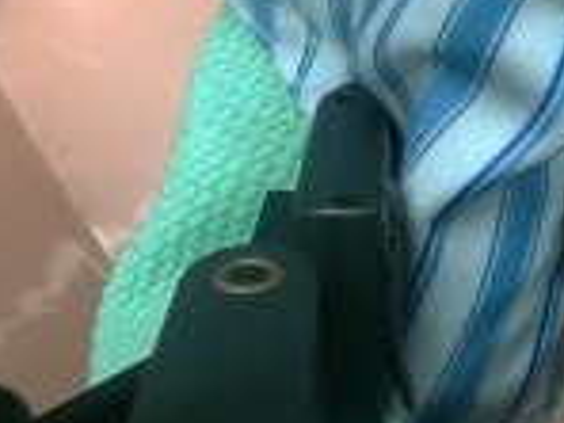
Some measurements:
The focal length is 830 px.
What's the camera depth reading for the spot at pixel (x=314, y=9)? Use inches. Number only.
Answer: 4
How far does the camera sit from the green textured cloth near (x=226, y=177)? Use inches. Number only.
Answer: 5
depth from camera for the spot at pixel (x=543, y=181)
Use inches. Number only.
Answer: 3
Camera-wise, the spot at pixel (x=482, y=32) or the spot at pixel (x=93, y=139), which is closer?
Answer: spot at pixel (x=482, y=32)
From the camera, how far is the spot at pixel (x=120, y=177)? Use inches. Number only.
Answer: 9
